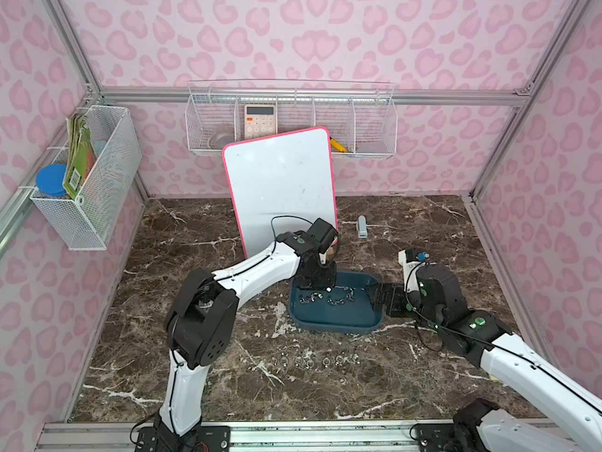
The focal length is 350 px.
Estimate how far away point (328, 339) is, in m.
0.905
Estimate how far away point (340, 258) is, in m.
1.064
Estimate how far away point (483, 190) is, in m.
1.227
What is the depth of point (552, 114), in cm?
92.7
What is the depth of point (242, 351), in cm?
88.2
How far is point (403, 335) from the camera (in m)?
0.908
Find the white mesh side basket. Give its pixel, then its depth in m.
(104, 153), 0.793 m
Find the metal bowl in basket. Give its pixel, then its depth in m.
(220, 140), 0.948 m
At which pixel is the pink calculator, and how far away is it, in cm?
(259, 119), 96.2 cm
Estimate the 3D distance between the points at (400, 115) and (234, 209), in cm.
57.0
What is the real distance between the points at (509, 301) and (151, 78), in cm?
117.8
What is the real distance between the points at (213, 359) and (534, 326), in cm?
90.7
